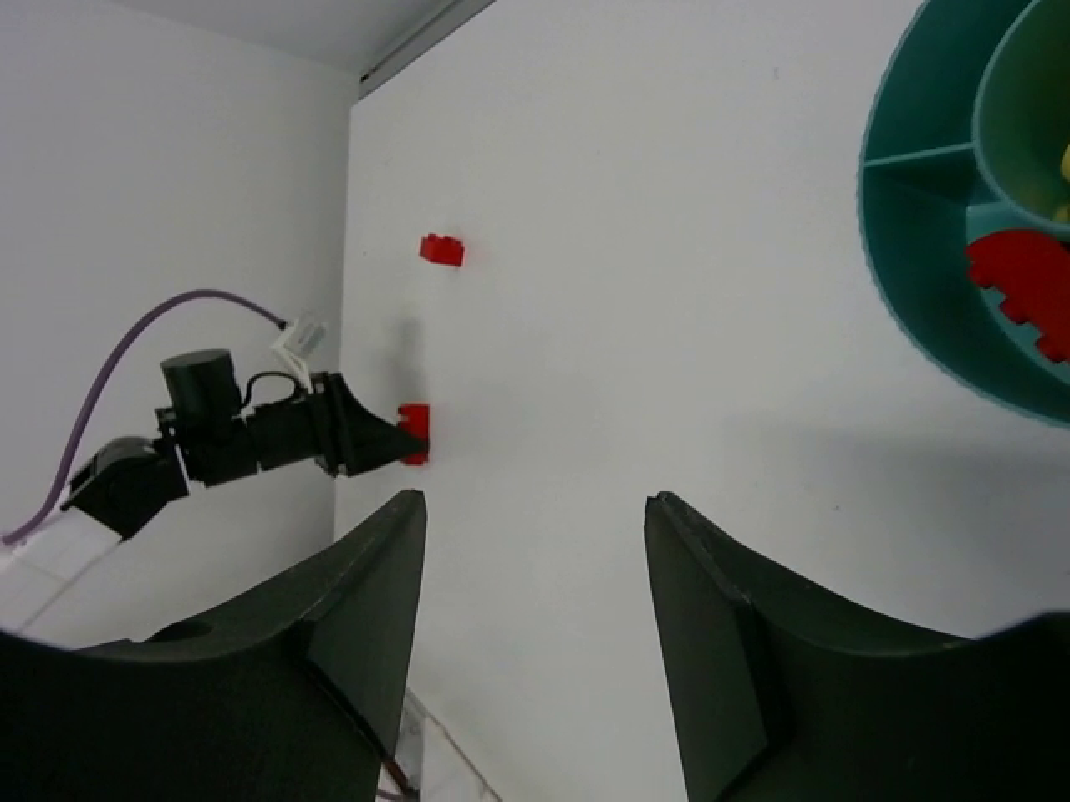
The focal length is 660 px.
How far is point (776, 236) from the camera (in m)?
0.339
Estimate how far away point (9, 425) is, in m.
0.804
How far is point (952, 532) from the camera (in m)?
0.268
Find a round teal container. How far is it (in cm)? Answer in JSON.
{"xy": [987, 92], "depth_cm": 15.3}
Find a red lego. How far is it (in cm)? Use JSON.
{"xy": [437, 249], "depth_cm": 61.4}
